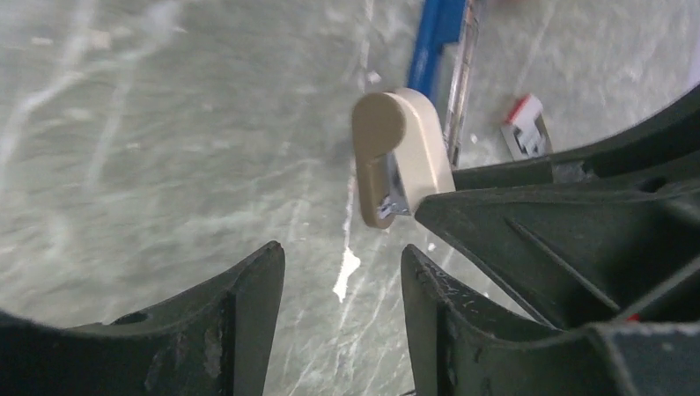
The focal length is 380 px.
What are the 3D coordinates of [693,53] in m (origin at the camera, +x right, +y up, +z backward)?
(0.511, 0.216, -0.554)

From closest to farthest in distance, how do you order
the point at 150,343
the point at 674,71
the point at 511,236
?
the point at 150,343 < the point at 511,236 < the point at 674,71

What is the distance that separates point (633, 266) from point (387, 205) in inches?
3.77

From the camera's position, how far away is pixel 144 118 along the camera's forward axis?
0.175 metres

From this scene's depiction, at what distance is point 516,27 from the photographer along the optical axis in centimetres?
31.2

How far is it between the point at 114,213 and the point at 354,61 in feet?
0.504

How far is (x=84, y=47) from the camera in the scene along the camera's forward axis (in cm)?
15.7

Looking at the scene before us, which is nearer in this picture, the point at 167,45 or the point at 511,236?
the point at 511,236

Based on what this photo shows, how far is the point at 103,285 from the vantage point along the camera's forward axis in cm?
17.9

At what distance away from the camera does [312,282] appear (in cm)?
24.8

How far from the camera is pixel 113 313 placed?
0.604ft

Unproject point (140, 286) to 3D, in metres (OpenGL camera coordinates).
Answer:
(-0.104, -0.044, -0.188)

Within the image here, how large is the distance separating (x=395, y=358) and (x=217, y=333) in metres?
0.264

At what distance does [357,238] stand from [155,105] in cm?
14.6

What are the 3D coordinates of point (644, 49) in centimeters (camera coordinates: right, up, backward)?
(36.5, 18.4, -46.1)

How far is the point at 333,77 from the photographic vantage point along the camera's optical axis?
0.739 feet

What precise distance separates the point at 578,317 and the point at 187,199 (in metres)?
0.183

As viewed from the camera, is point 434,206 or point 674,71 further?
point 674,71

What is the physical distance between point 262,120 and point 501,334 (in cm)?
17.4

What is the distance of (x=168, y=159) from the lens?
0.184 metres

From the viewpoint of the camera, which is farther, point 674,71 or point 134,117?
point 674,71

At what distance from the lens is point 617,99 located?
445mm

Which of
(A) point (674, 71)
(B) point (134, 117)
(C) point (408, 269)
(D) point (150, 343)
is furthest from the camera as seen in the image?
(A) point (674, 71)
